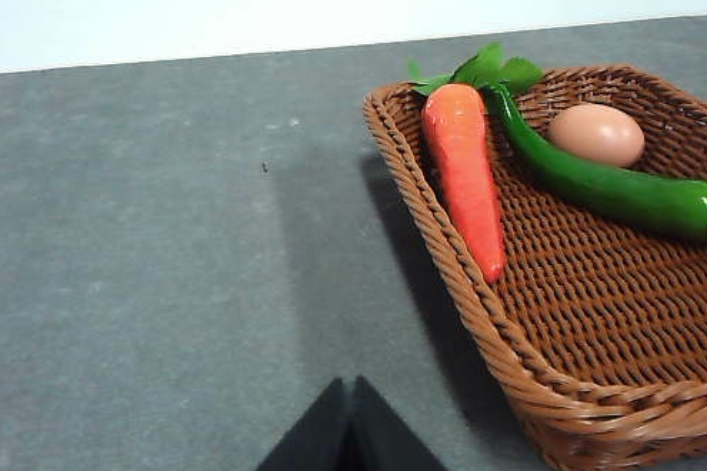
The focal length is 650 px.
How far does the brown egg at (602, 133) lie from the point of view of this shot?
approximately 40.2 centimetres
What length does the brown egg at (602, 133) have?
approximately 5.8 centimetres
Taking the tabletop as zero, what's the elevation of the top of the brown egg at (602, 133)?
approximately 5.2 centimetres
